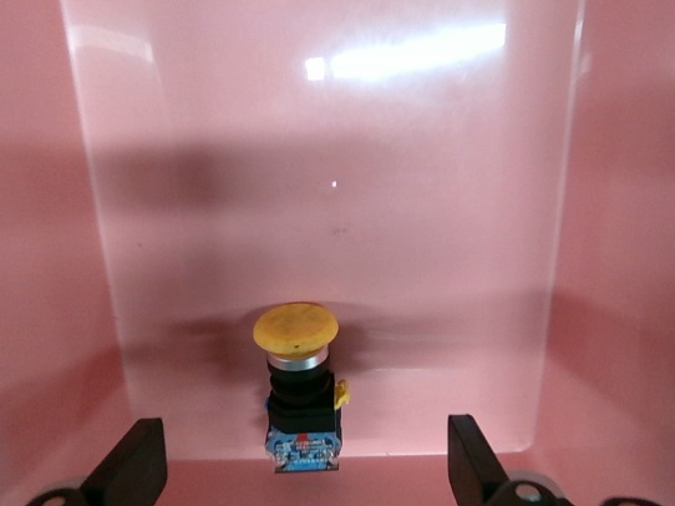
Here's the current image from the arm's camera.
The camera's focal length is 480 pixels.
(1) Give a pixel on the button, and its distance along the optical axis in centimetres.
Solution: column 298, row 388, 21.8 cm
